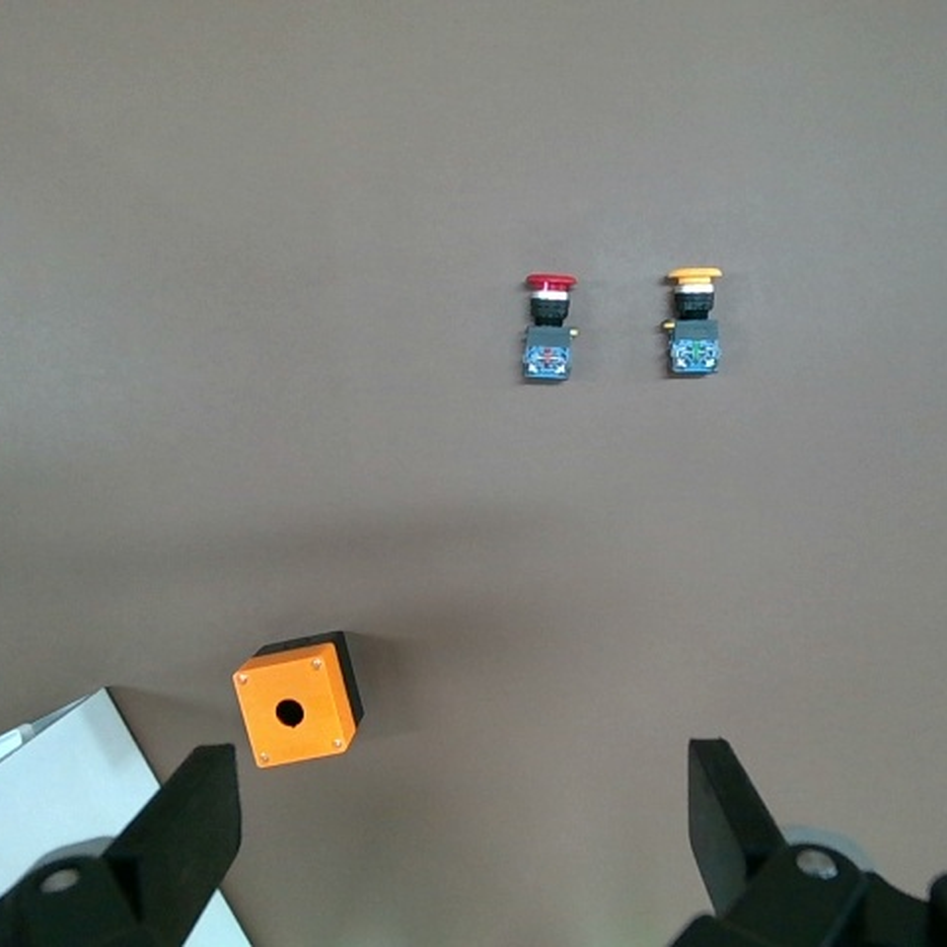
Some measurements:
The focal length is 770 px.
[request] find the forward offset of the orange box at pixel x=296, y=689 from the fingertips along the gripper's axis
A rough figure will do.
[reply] 39 cm.
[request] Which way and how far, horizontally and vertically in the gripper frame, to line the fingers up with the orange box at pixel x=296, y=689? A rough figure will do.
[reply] 15 cm left, 15 cm down.
